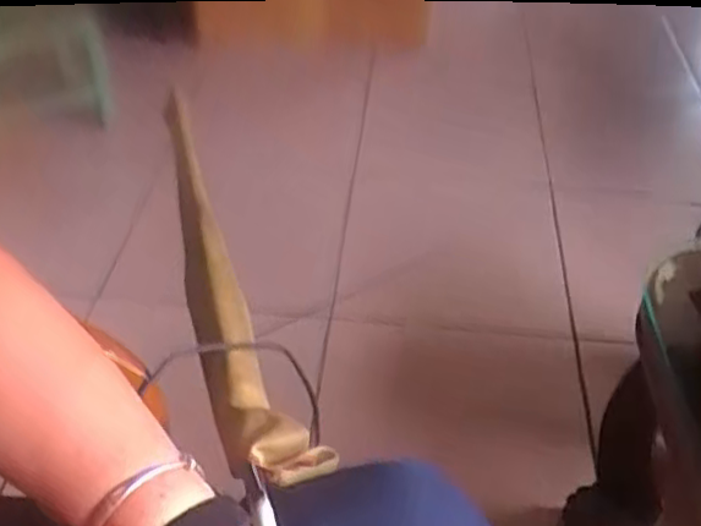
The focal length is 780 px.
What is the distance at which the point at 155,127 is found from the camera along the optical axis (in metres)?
1.355

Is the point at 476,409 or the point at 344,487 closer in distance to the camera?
the point at 344,487

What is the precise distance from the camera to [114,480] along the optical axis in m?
0.366

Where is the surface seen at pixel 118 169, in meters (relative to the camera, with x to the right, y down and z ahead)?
(-0.425, -0.171, 1.416)

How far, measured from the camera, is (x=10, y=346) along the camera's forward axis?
377mm

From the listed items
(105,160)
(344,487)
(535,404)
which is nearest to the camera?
(344,487)

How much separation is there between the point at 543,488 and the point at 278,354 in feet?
2.767

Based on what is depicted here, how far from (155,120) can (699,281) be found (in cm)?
96.8

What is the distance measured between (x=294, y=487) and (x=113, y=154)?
1065 millimetres

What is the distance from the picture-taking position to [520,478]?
4.605 ft

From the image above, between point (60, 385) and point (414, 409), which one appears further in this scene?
point (414, 409)

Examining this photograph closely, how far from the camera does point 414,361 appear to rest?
4.691ft

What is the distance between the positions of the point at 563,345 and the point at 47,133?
1066 mm

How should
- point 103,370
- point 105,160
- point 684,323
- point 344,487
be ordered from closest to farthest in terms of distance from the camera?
point 103,370
point 344,487
point 684,323
point 105,160

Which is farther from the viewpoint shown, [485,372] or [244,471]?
[485,372]

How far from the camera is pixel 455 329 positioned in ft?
4.367

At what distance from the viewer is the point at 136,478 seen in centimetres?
36.7

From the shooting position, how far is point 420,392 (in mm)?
1443

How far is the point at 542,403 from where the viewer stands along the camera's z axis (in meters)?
1.287

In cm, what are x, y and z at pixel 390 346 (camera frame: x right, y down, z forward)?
(7.5, 15.6, 145.2)

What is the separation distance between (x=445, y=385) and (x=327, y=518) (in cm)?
96.4

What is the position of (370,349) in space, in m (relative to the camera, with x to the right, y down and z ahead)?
(0.037, 0.164, 1.483)

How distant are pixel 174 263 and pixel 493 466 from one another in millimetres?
681
